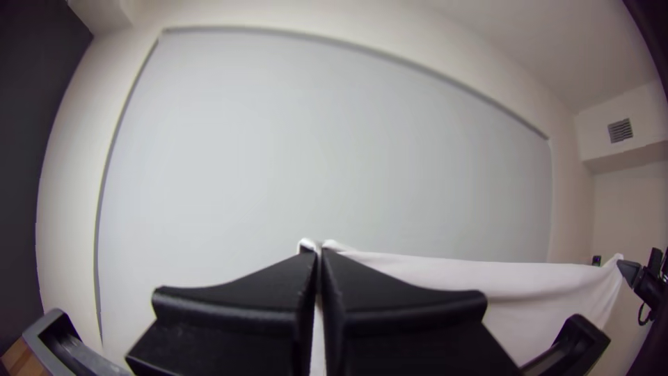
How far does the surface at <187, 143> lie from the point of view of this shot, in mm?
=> 604 millimeters
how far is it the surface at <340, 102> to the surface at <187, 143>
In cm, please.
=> 45.5 centimeters
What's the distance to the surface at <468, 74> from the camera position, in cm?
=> 75.8 centimeters
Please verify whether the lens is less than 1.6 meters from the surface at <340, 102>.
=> Yes
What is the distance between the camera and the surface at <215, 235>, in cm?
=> 58.4 centimeters
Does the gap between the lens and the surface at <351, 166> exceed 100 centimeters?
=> No
